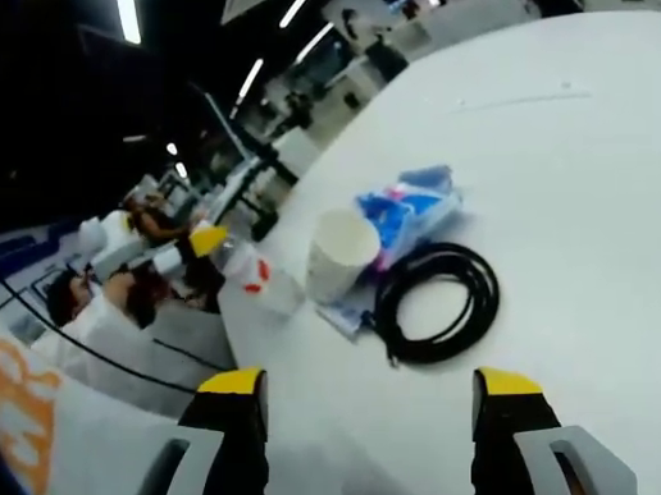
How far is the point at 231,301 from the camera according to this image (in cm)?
62.2

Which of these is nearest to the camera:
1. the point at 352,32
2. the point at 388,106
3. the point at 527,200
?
the point at 527,200

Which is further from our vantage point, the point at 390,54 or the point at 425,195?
the point at 390,54

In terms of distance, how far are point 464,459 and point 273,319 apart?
0.344 metres

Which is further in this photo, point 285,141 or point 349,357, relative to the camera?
point 285,141

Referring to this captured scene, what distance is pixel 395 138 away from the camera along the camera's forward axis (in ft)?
1.671

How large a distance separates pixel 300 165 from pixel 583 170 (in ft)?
6.980

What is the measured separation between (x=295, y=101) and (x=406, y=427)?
17.509 feet

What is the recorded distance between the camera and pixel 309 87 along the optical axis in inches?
174.30

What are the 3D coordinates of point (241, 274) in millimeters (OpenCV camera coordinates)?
(-112, 33, 328)

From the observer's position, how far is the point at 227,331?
1.738 ft

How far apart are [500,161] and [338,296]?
241 millimetres

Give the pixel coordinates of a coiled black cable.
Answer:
(437, 305)

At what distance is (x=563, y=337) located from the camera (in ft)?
0.399

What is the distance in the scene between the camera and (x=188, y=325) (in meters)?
0.520

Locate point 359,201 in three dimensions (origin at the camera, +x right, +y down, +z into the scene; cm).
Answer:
(3.6, -5.8, 33.7)

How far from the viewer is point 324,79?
169.37 inches

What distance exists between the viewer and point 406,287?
0.246 metres
